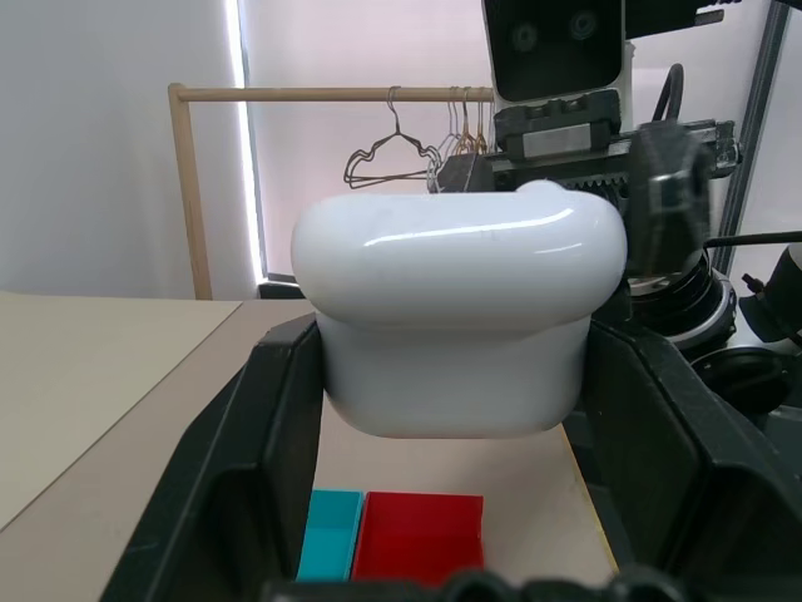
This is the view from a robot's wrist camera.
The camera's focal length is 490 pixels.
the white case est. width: 5 cm
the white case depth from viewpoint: 8 cm
